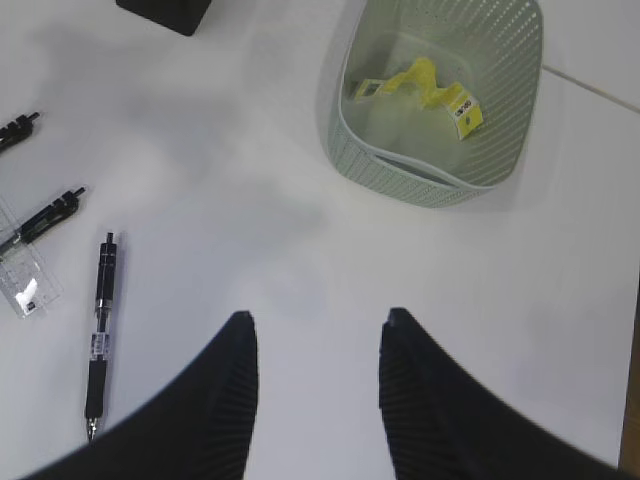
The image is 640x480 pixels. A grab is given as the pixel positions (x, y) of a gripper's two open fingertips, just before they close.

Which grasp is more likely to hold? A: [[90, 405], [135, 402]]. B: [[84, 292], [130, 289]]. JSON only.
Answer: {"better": "B", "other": "off_balance"}

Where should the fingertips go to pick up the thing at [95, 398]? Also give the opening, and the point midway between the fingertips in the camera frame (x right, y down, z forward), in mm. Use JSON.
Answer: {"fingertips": [[79, 328], [126, 327]], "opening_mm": 32, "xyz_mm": [-160, 78, 363]}

